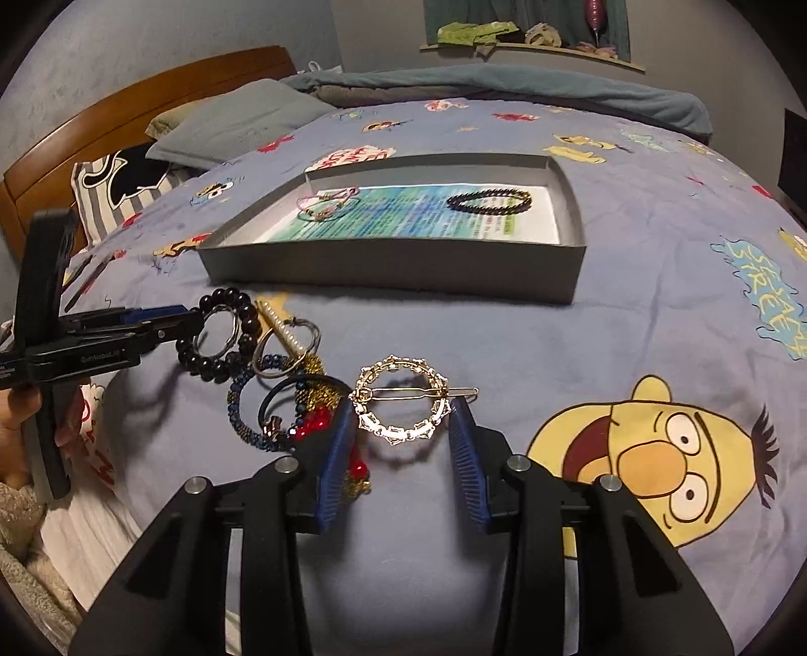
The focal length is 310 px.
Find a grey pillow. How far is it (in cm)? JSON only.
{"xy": [239, 121], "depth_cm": 76.1}
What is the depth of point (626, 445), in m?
0.096
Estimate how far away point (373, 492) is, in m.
0.118
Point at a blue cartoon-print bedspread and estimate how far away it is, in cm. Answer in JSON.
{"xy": [656, 353], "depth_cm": 11.1}
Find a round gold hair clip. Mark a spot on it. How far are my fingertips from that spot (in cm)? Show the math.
Where the fingertips would meet: pixel (402, 416), depth ≈ 12.9 cm
Round gold hair clip: pixel (362, 392), depth ≈ 12.6 cm
Forward = object depth - fingertip depth = 12.6 - 12.9 = -0.3 cm
Right of the fingertips ≈ -1.6 cm
Down from the fingertips ≈ -1.1 cm
Straight-line distance = sqrt(forward^2 + right^2 + down^2) = sqrt((-0.3)^2 + (-1.6)^2 + (-1.1)^2) = 2.0 cm
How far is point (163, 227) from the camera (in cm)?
45.2
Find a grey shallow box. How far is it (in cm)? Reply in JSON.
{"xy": [503, 269], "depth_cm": 14.8}
